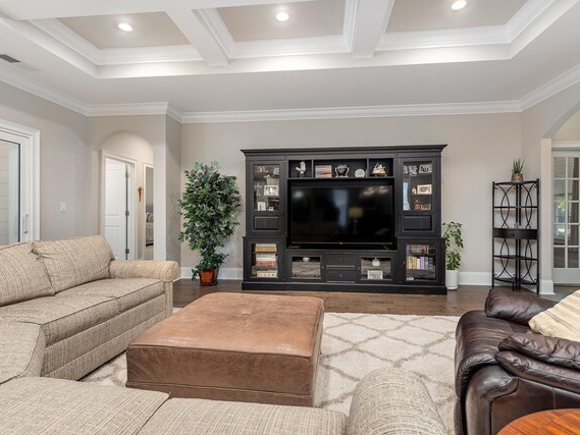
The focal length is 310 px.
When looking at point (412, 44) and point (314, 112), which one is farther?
point (314, 112)

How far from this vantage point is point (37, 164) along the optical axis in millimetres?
4016

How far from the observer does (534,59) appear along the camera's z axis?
3.20 meters

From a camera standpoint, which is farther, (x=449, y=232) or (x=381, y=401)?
(x=449, y=232)

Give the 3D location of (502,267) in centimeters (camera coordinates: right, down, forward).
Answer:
(321, 76, 459)

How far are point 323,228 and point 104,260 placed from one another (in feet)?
9.15

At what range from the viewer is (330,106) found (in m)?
4.69

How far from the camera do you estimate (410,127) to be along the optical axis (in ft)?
15.4

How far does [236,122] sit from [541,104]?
4349 millimetres

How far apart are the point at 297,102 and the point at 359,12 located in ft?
6.61

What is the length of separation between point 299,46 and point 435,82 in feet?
5.66

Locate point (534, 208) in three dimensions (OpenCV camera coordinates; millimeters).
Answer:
(3408, -126, 4207)

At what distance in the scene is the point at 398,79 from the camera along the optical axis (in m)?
3.69

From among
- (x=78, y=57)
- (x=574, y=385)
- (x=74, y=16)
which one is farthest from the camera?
(x=78, y=57)

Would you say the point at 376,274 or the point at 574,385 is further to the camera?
the point at 376,274

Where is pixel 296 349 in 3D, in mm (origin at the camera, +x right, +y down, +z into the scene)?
(32, 652, 1520)

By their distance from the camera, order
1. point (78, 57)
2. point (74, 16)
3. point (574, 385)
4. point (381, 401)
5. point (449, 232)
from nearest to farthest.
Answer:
point (381, 401), point (574, 385), point (74, 16), point (78, 57), point (449, 232)

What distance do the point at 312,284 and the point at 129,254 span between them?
3807 millimetres

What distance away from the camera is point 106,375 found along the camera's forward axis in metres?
2.11

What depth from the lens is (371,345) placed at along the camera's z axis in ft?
8.15

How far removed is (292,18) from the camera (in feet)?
9.89

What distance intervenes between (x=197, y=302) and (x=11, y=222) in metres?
3.20

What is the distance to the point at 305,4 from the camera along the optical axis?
2797mm
